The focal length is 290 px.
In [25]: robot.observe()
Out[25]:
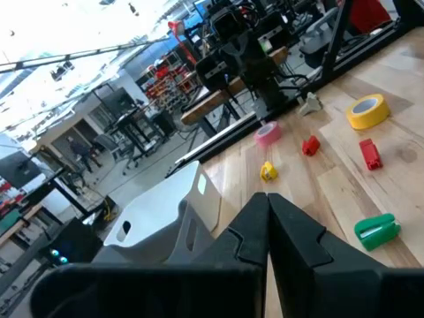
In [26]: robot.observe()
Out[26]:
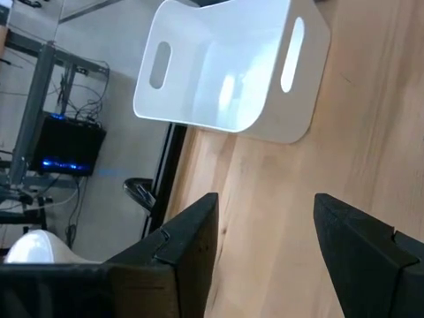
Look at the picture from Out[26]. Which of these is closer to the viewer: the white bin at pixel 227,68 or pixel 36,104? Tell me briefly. Closer: the white bin at pixel 227,68
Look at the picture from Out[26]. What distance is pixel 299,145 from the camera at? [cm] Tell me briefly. I'd say 26.7 cm.
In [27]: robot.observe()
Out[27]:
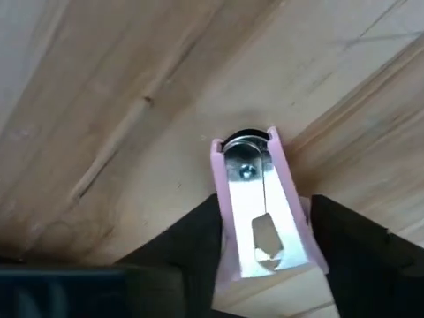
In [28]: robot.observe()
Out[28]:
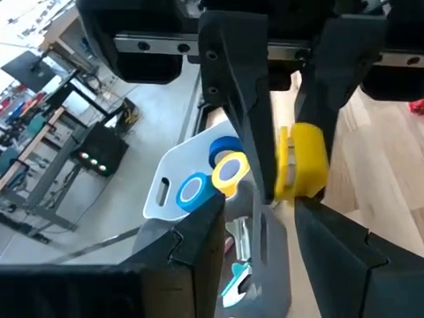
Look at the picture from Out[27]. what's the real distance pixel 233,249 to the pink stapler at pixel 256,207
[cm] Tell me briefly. I get 1.5 cm.
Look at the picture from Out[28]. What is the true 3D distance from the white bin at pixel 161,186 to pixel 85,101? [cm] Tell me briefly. Roughly 427.6 cm in a straight line.
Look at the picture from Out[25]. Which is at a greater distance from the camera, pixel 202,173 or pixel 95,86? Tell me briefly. It's pixel 95,86.
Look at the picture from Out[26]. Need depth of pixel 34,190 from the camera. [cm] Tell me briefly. Roughly 304.3 cm.
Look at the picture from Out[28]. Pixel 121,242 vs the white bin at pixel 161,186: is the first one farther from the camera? yes
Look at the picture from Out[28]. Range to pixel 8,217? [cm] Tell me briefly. Maybe 346.4 cm.
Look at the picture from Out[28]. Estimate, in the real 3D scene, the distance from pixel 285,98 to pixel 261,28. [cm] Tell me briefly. Somewhere around 42.5 cm.
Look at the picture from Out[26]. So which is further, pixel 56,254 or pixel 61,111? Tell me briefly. That would be pixel 61,111.
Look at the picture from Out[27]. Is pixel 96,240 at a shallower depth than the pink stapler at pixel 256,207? no
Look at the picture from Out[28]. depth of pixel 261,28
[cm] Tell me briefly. Close to 11.5 cm.
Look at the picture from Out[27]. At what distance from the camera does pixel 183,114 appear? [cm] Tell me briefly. Roughly 8.8 cm from the viewpoint.
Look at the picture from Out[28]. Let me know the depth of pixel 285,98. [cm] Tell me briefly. It's 51.9 cm away.
